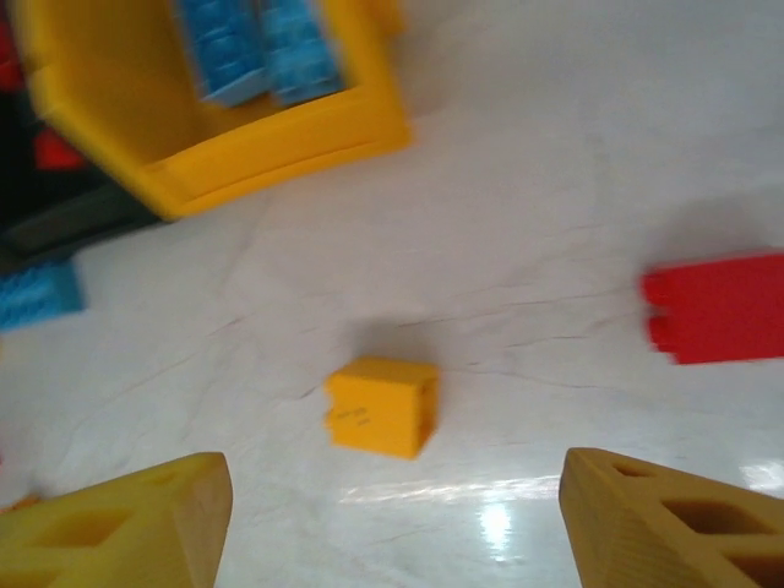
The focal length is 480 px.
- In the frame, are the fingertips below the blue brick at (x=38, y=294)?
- Yes.
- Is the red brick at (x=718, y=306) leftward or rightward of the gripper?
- Right.
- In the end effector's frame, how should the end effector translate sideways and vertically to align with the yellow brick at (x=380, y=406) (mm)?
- Left 4 mm; down 53 mm.
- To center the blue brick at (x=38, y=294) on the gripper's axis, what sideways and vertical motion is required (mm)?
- Left 208 mm; down 51 mm.
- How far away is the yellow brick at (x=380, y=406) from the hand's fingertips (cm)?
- 10.1 cm.
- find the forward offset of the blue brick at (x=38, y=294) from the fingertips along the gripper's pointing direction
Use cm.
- 18.4 cm.
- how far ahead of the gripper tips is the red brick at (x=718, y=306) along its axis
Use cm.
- 6.6 cm.
